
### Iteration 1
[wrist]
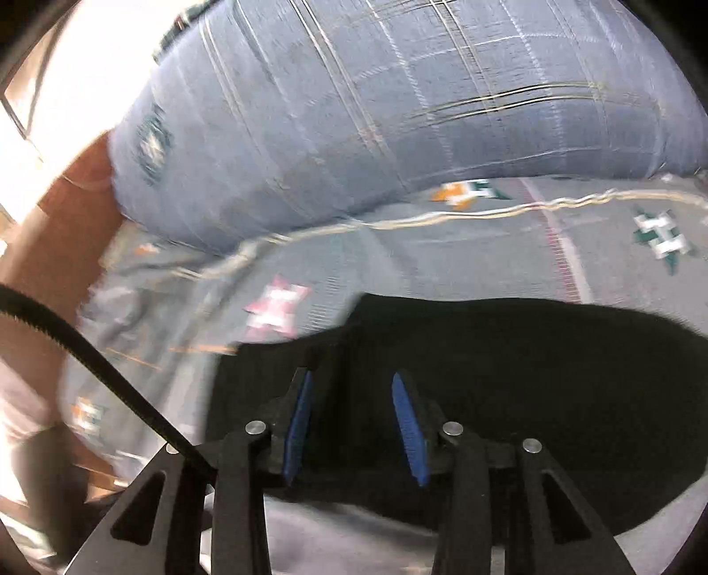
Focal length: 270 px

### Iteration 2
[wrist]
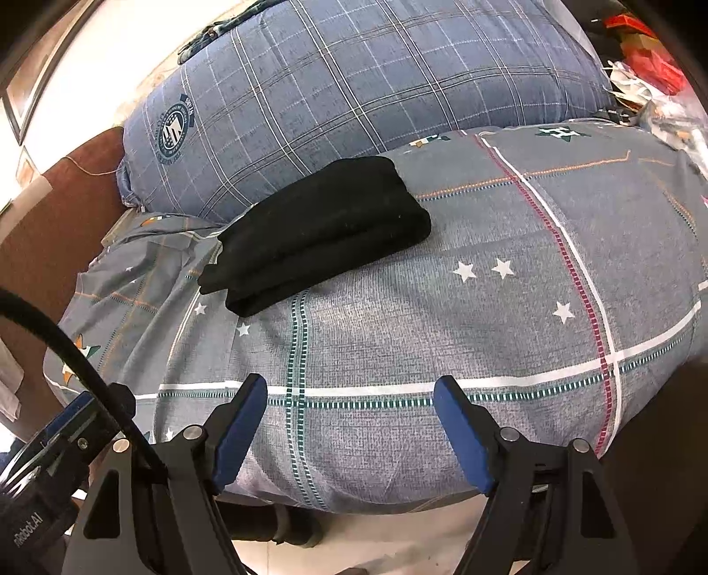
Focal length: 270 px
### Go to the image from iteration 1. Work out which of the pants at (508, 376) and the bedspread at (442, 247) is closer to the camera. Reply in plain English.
It's the pants.

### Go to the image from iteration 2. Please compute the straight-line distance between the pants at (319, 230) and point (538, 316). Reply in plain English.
My estimate is 179 mm.

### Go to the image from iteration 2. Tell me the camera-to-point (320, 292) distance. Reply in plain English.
The camera is 241 mm from point (320, 292).

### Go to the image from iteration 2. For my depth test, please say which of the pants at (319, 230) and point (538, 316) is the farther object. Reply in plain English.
The farther one is the pants at (319, 230).

